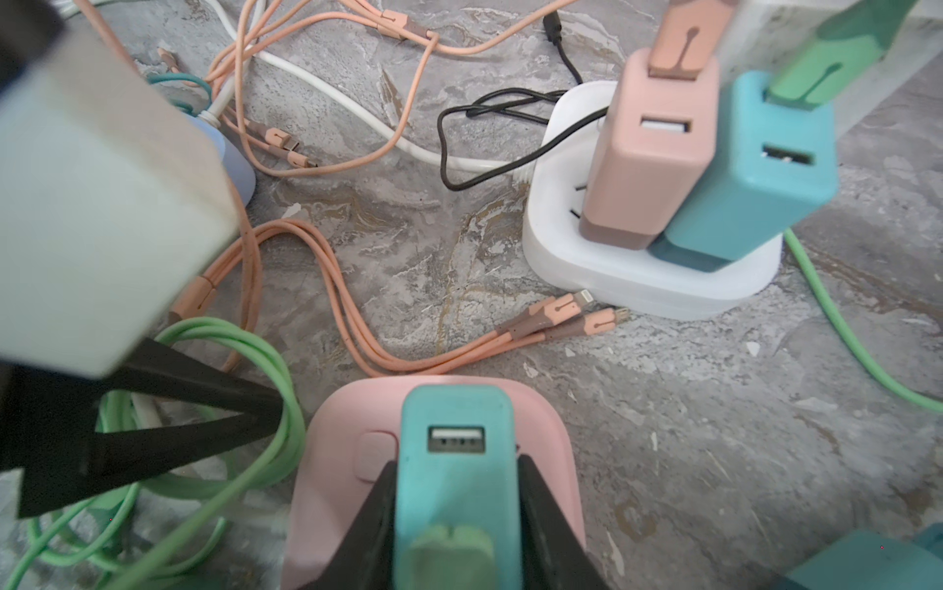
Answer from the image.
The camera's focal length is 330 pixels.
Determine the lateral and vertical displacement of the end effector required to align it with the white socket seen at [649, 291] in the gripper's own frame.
right 82 mm, up 27 mm

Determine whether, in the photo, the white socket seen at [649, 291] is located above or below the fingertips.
above

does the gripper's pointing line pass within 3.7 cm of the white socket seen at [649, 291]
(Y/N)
N

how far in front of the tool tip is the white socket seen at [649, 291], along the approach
about 54 mm

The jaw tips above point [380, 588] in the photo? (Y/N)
Y

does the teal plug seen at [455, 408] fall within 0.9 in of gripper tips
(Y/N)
N

